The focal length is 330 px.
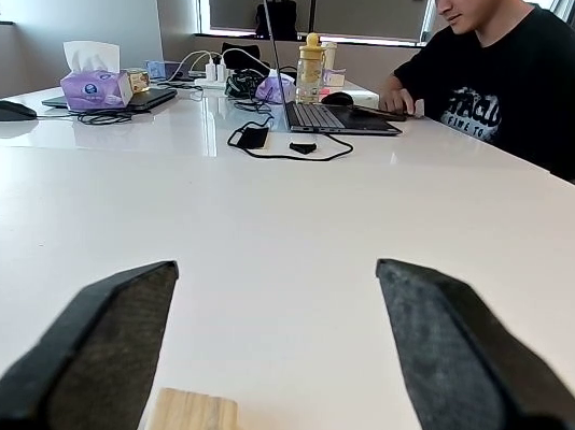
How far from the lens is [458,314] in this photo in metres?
0.062

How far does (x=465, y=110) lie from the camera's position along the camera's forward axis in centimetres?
85.4

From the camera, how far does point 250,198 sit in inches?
14.84

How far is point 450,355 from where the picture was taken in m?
0.060

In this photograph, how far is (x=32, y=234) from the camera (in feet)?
0.921

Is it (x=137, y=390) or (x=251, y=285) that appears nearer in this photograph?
(x=137, y=390)

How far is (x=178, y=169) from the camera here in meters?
0.450

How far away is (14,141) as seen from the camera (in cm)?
51.7

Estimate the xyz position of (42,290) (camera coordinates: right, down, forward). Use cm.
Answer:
(-16.5, 5.1, 21.8)

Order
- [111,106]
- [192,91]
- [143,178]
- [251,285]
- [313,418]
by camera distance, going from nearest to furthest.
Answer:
[313,418], [251,285], [143,178], [111,106], [192,91]

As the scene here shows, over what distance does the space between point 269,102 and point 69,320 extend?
3.235 feet

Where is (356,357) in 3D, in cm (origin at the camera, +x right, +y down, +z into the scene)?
(4.1, 8.3, 18.3)

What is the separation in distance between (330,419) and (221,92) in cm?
112.5

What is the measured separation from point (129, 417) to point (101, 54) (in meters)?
0.824

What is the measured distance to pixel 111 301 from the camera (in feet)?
0.218

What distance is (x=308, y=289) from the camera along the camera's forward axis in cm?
23.6

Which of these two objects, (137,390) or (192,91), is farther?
(192,91)

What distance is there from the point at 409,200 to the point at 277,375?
301mm

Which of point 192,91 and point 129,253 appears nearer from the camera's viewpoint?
point 129,253

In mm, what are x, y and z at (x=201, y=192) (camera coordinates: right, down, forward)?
(-99, -25, 384)

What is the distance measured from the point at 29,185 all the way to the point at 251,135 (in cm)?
35.2

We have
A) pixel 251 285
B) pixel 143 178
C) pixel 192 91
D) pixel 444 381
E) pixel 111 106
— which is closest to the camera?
pixel 444 381

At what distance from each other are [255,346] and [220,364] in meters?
0.023
